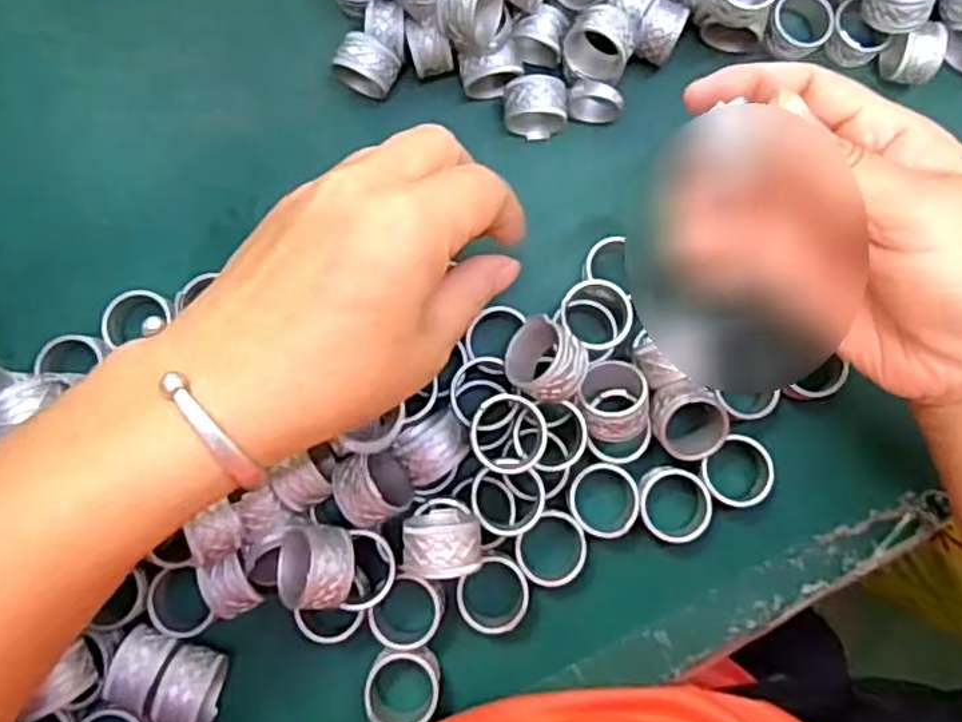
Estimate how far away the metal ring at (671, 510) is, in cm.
30.8
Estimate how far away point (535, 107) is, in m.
0.33
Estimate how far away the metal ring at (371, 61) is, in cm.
34.0
